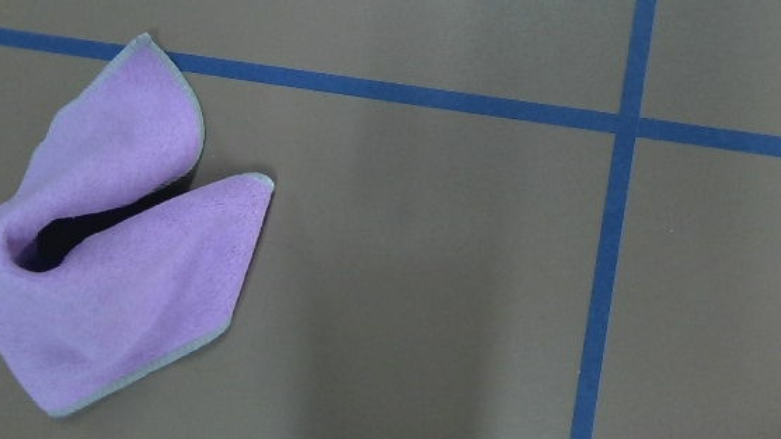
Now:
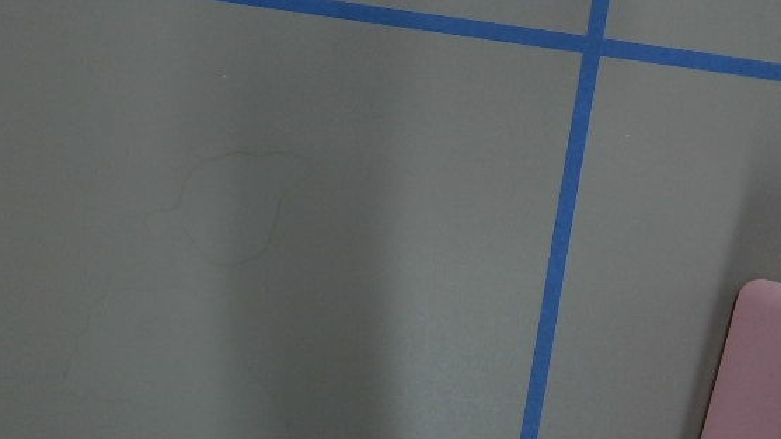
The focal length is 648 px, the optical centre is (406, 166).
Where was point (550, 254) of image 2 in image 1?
[580, 372]
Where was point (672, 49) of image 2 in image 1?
[721, 130]
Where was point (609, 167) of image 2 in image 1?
[649, 268]
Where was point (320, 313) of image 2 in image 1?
[307, 432]
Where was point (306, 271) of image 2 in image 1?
[292, 381]
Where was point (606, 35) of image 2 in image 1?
[642, 114]
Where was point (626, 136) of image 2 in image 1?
[669, 231]
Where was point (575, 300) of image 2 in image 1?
[611, 431]
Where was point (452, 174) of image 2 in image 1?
[463, 272]
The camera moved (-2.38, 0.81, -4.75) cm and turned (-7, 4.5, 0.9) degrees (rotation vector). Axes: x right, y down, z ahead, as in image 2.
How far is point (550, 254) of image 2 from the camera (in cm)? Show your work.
Match in image 1: (580, 372)
Lens distortion: small
Without the rotation = (580, 372) rotated by (7, -4.5, -0.9) degrees = (525, 283)
Shift in y = 283 - 254 = 29 px
Pixels from centre = 283 - 166 = 117 px
Depth = (focal length * move down - pixels from centre * move ahead) / shift = (648 * 0.81 - 117 * (-4.75)) / 29 = (524.88 - (-555.75)) / 29 = 1080.63 / 29 = 37.3 cm
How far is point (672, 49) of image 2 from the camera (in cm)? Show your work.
Match in image 1: (721, 130)
Lens distortion: small
Without the rotation = (721, 130) rotated by (7, -4.5, -0.9) degrees = (663, 48)
Shift in x = 663 - 672 = -9 px, too small to triangulate
Depth by eye: about 37.0 cm
